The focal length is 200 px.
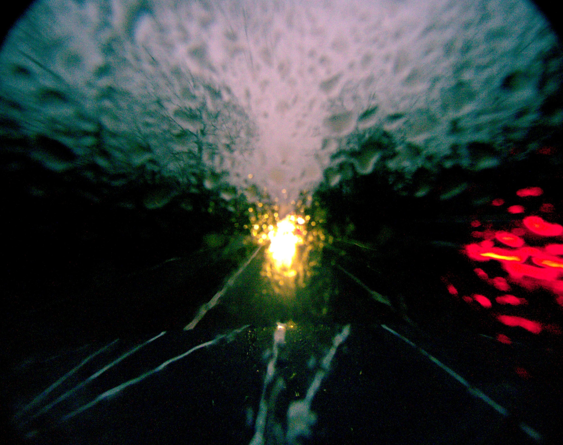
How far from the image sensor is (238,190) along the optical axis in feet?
150

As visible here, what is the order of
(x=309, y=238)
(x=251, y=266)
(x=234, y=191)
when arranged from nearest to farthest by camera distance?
(x=251, y=266) < (x=309, y=238) < (x=234, y=191)

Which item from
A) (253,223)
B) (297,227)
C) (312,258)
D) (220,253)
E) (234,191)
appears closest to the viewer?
(312,258)

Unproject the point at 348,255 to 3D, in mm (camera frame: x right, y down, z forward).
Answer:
(3312, 1558, 10011)

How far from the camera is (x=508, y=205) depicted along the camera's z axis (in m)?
10.7

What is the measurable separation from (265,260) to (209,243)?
12955 mm

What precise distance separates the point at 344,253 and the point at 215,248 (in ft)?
31.2

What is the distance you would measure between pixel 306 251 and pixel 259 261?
3.62 metres

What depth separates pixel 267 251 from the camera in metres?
11.7

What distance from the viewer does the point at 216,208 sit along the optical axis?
41.1 metres

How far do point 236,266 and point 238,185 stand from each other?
40.2m

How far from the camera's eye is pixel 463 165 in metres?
16.1

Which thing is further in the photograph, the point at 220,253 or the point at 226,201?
the point at 226,201

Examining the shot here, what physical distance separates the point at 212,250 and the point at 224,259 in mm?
4506

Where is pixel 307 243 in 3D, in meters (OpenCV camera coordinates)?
(1.99, 1.49, 15.62)

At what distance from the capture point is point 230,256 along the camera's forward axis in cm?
1064

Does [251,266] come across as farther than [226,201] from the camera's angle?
No

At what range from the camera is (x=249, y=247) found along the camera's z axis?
563 inches

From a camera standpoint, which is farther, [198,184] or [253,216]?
[253,216]

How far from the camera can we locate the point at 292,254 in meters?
10.6

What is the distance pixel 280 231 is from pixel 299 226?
77.6 ft

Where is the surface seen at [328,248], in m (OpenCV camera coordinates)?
(2.98, 1.54, 12.96)

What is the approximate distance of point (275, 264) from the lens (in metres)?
7.96
